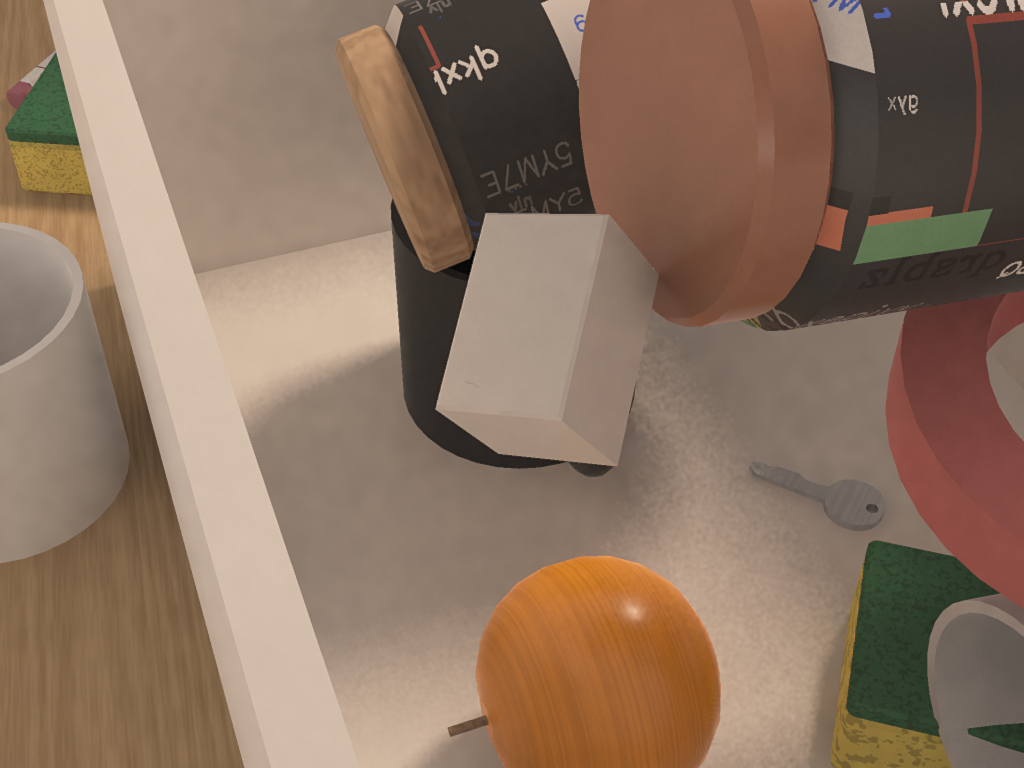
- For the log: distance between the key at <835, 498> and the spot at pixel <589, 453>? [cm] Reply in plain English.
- Estimated: 21.4 cm.
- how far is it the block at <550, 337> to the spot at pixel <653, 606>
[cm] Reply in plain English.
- That's roughly 11.8 cm.
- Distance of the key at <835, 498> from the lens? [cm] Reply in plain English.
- Roughly 45.1 cm from the viewpoint.
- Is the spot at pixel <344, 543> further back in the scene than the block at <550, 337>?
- Yes.
